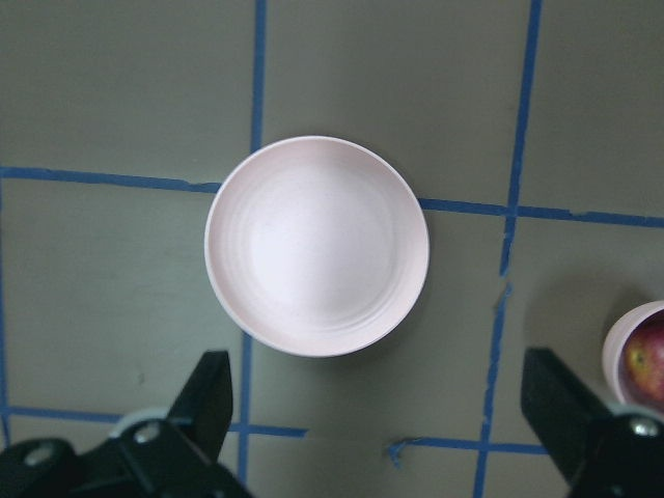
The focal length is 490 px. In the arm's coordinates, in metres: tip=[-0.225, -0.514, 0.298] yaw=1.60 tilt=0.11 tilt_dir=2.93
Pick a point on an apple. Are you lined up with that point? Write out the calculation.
Apple: pixel (644, 348)
Spot straight below the gripper: (352, 256)
Gap right in the image ≈ 0.255 m
Gap up in the image ≈ -0.082 m
Image right, in the arm's axes = (cos(yaw), sin(yaw)) = (cos(1.60), sin(1.60)) = (-0.029, 1.000)
Image up, in the arm's axes = (-sin(yaw), cos(yaw)) = (-1.000, -0.029)
Move = gap right * image right + gap up * image up = 0.255 * (-0.029, 1.000) + (-0.082) * (-1.000, -0.029) = (0.075, 0.257) m
New position = tip + move = (-0.225, -0.514) + (0.075, 0.257) = (-0.150, -0.257) m
Length of the move = sqrt(0.075^2 + 0.257^2) = 0.268 m
Lined up (within 0.02 m)? 0.268 >= 0.02, so no
